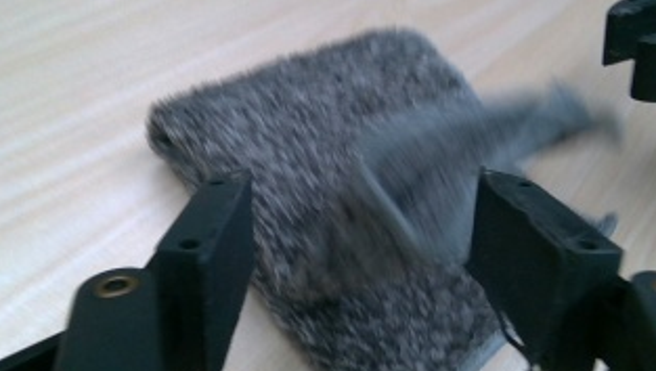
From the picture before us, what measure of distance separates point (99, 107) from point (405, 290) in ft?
0.497

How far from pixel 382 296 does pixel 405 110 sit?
81 millimetres

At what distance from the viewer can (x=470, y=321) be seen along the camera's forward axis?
15.5cm

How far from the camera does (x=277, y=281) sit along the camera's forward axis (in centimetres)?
14.9

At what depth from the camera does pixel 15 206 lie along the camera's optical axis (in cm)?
16.4

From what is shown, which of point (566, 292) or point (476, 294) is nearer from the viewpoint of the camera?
point (566, 292)

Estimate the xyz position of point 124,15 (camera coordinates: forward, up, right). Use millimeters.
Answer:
(241, 91, -109)

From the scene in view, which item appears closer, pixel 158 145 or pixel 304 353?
pixel 304 353

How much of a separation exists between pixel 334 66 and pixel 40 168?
0.125 m

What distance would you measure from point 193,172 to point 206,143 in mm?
12

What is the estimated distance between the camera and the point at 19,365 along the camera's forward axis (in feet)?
0.199

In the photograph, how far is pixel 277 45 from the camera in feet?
0.827

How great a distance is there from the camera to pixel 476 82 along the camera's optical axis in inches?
10.56

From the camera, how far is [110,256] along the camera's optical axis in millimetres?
159

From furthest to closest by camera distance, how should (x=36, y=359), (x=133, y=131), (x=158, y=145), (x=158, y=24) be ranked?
(x=158, y=24)
(x=133, y=131)
(x=158, y=145)
(x=36, y=359)

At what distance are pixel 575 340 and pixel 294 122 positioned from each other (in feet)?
0.419

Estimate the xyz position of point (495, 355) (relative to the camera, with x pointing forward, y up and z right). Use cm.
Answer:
(16.6, -6.2, 6.1)

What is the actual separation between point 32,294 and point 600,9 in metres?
0.425

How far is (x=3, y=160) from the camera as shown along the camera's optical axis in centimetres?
17.4

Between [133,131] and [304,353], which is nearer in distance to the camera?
[304,353]

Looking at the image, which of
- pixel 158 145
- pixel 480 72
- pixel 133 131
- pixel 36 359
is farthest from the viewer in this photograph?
pixel 480 72

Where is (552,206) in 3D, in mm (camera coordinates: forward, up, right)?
(81, -4, 40)

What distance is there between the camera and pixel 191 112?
16.9 centimetres
